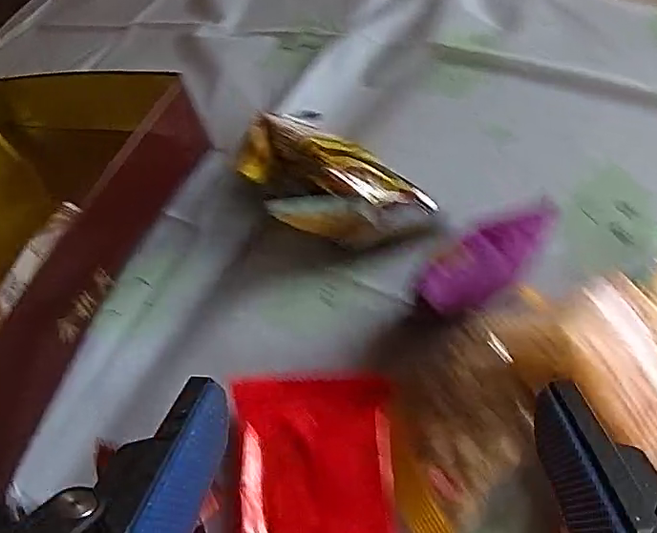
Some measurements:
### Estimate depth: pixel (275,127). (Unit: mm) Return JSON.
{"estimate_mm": 275}

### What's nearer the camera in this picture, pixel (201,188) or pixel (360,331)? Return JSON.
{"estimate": "pixel (360,331)"}

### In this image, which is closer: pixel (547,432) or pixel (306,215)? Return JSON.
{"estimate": "pixel (547,432)"}

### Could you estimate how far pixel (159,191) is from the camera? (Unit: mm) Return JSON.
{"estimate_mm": 303}

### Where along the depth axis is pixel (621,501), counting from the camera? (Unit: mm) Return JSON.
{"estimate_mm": 75}

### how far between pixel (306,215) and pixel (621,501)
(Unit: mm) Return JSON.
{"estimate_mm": 196}

